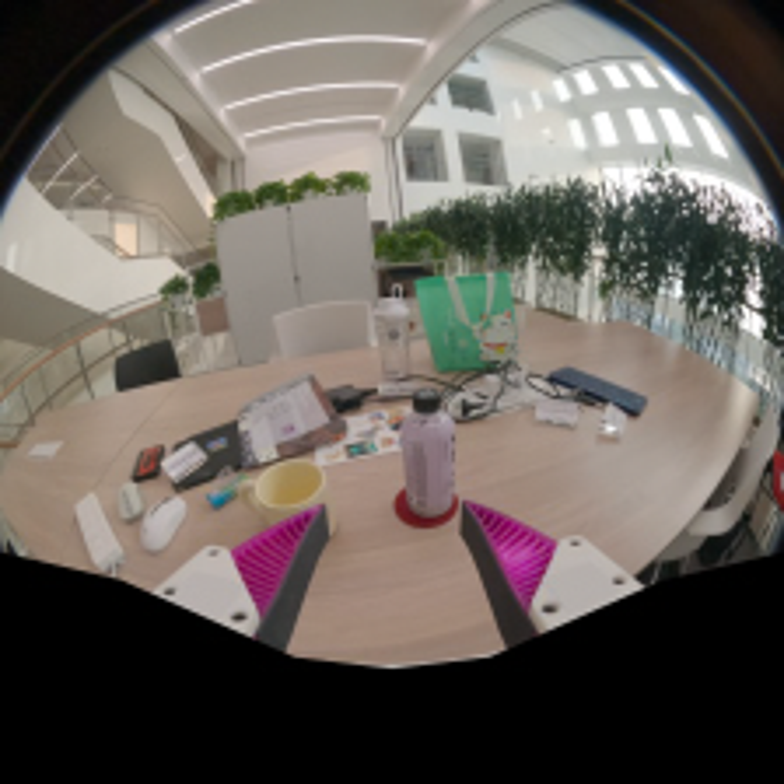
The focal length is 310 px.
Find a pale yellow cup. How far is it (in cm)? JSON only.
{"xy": [288, 488], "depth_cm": 38.8}
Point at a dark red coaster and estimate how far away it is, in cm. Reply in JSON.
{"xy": [400, 509], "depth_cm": 40.3}
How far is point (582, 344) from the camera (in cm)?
100.5
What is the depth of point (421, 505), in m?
0.374
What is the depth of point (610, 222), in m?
1.754
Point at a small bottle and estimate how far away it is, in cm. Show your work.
Location: (428, 432)
Opposite edges: (404, 453), (453, 453)
Size in pixels = 453 - 404 = 49 px
True size ≈ 5.7 cm
Distance from the camera = focal length · true size / size in pixels = 310 · 5.7 / 49 = 36.1 cm
